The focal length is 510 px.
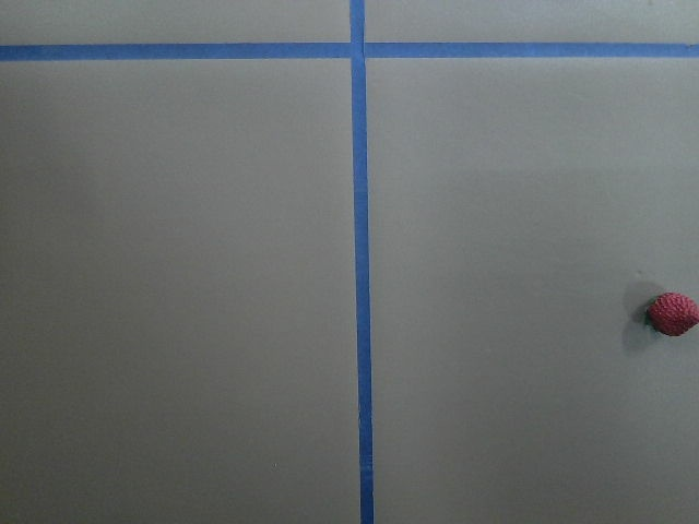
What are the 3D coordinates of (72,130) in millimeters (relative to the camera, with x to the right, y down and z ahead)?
(-182, -88, 333)

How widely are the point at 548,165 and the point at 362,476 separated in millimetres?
263

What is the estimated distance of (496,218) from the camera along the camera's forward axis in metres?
0.360

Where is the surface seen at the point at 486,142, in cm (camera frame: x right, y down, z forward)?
(9.5, -8.5, 35.2)

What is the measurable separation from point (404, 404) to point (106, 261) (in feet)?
0.762

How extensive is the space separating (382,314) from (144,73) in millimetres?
227

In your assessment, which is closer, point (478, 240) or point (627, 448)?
point (478, 240)

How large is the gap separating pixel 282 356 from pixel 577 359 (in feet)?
0.715

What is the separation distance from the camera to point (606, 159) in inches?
14.17

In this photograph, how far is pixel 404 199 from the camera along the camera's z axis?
354mm

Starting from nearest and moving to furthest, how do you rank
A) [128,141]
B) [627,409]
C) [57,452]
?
[128,141]
[57,452]
[627,409]

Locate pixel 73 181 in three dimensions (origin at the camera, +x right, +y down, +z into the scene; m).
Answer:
(-0.183, -0.055, 0.337)

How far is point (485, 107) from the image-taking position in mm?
349

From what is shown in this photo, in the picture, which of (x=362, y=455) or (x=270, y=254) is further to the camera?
(x=362, y=455)

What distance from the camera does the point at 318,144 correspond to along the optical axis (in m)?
0.345

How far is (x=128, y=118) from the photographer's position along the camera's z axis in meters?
0.334

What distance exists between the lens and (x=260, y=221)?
349 millimetres

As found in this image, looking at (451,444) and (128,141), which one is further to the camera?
(451,444)

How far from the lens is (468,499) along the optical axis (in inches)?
15.19

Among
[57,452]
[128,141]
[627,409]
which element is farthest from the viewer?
[627,409]

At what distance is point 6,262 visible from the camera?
1.115ft

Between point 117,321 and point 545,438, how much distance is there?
323mm

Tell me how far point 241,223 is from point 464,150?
0.531 feet
